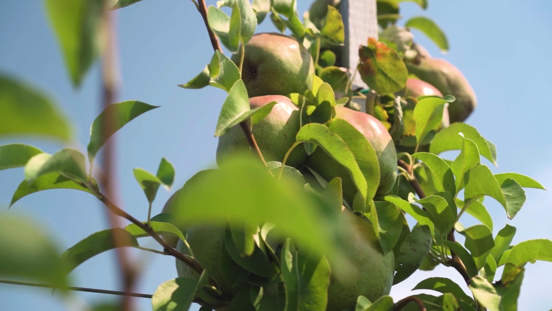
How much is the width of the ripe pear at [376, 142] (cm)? ~7.6 cm.
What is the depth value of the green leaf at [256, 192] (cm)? ~32.3 cm.
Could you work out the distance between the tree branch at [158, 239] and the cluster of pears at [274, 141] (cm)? ~17.9 cm.
